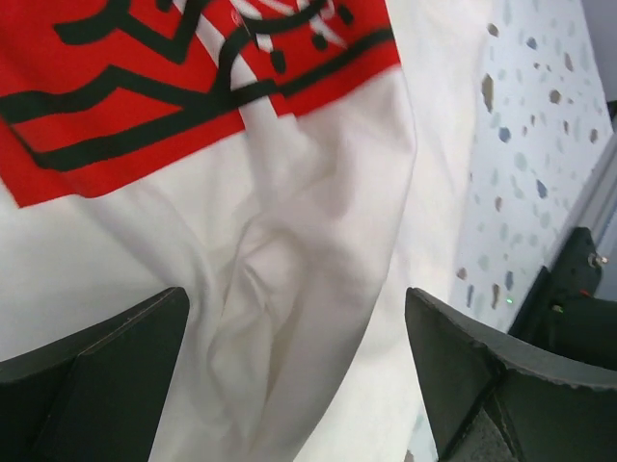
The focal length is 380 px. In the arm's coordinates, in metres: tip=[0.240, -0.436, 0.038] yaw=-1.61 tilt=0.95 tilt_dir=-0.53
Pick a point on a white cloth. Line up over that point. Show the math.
White cloth: at (280, 223)
Going straight down, the gripper lands at: (271, 288)
Offset right in the image ~ 0.004 m
Offset up in the image ~ 0.028 m
Image right, in the arm's axes = (cos(yaw), sin(yaw)) = (cos(-1.61), sin(-1.61)) = (-0.039, -0.999)
Image up, in the arm's axes = (-sin(yaw), cos(yaw)) = (0.999, -0.039)
Move = offset right * image right + offset up * image up = 0.004 * (-0.039, -0.999) + 0.028 * (0.999, -0.039) = (0.028, -0.005) m
New position = tip + move = (0.240, -0.436) + (0.028, -0.005) = (0.268, -0.441) m
Length of the move = sqrt(0.028**2 + (-0.005)**2) = 0.028 m
Lined up to begin with (within 0.02 m)? 0.028 >= 0.02, so no
